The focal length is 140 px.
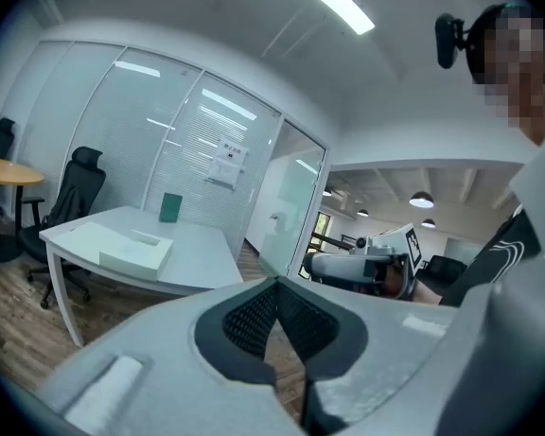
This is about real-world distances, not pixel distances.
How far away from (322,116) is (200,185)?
2152 millimetres

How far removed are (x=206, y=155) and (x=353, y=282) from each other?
5.337ft

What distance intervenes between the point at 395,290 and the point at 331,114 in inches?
112.13

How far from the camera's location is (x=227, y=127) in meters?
1.392

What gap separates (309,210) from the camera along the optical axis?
85.54 inches

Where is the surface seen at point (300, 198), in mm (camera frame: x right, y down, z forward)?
(434, -309, 2181)

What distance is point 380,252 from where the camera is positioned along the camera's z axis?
0.174m

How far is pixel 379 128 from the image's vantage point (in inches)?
61.72

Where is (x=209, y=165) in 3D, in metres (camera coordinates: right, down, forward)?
(-0.673, -0.547, 1.397)

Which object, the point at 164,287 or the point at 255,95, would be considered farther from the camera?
the point at 255,95

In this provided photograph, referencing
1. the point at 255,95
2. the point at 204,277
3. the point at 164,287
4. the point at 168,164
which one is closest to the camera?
the point at 164,287

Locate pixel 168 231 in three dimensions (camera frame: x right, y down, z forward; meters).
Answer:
(-0.789, 0.110, 0.964)

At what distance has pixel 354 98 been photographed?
1.989 metres

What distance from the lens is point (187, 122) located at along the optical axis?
46.86 inches

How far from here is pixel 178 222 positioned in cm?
124.6

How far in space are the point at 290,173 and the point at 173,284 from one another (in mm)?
1925

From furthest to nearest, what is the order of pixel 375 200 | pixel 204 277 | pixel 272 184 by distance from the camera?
pixel 375 200 > pixel 272 184 > pixel 204 277

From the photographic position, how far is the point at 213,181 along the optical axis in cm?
144.9

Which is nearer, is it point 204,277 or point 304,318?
point 304,318

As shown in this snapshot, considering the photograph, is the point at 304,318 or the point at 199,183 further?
the point at 199,183

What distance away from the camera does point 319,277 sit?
149mm

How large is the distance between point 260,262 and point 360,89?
397.5 cm

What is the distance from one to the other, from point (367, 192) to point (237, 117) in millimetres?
4634
